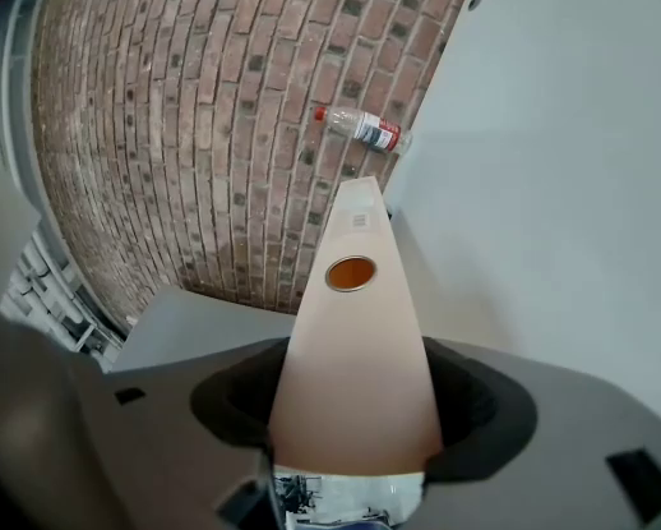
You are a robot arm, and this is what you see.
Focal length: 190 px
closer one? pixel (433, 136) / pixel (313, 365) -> pixel (313, 365)
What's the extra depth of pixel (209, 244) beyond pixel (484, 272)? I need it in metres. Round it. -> 0.48 metres
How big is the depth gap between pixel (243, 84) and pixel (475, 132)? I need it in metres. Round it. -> 0.14 metres
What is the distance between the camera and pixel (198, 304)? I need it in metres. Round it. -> 0.71 metres
